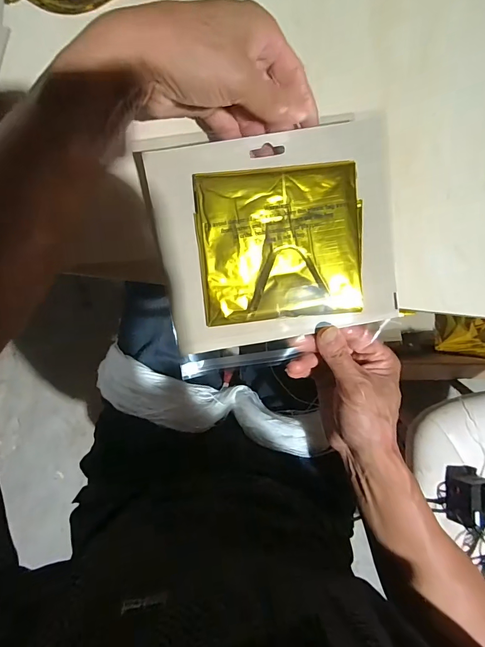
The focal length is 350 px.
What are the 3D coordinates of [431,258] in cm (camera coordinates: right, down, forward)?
(16.6, -5.9, 32.4)

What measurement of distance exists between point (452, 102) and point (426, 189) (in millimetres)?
90

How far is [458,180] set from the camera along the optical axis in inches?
12.92

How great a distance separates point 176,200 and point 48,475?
1034 millimetres

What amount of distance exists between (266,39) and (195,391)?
34.7 cm

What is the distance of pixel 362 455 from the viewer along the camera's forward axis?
0.325m

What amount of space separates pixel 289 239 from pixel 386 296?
0.338ft

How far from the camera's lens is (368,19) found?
12.61 inches

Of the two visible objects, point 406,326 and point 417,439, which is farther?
point 406,326

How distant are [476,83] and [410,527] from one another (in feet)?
1.337

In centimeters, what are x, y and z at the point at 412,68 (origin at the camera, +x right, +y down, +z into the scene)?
(15.4, -23.4, 32.3)

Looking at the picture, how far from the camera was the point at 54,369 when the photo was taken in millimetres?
1031

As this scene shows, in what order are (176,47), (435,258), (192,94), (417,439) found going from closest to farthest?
(176,47), (192,94), (435,258), (417,439)

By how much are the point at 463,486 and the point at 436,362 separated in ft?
1.760

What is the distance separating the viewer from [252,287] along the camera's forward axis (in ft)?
0.943

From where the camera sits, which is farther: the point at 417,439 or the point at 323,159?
the point at 417,439

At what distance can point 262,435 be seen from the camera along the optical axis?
0.452m

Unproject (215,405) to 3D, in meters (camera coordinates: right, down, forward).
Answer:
(-0.035, 0.099, 0.439)

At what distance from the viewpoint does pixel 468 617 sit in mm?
343

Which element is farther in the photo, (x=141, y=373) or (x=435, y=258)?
(x=141, y=373)

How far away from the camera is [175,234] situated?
279mm

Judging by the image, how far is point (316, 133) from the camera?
0.922 ft

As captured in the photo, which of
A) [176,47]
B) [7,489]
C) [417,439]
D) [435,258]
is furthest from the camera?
[7,489]
